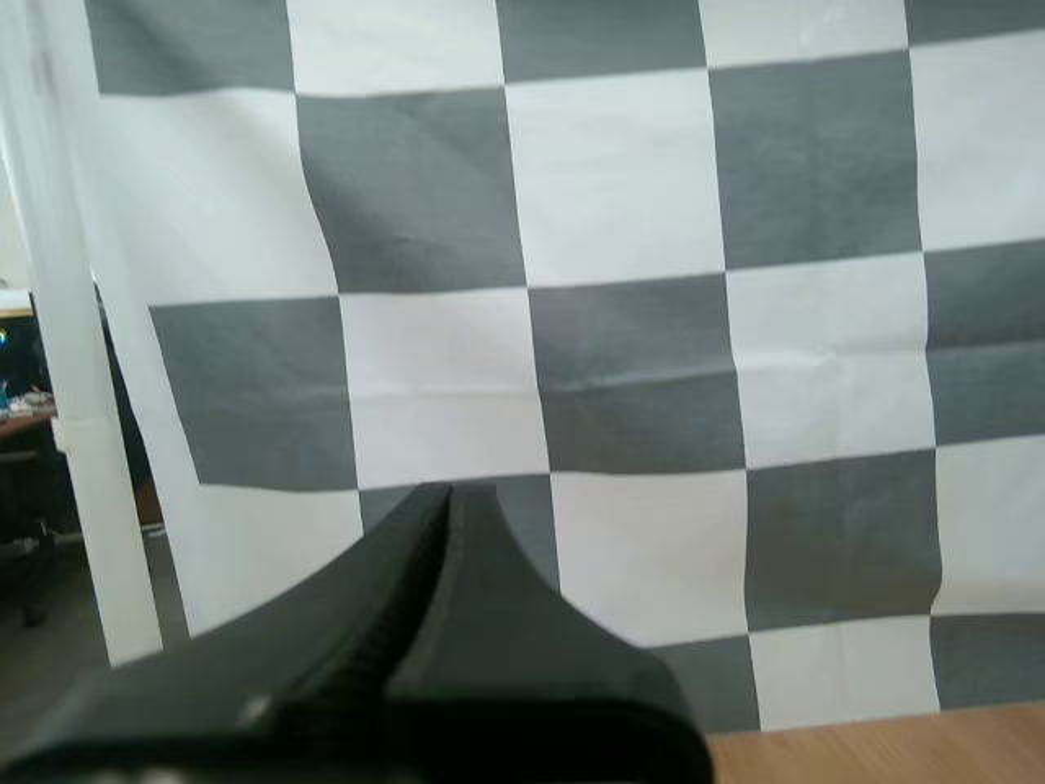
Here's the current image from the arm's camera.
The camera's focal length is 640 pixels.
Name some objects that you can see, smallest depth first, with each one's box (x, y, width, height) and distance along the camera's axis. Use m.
1. white plastic pole: [0, 0, 162, 663]; 0.447 m
2. checkered fabric banner: [87, 0, 958, 732]; 0.490 m

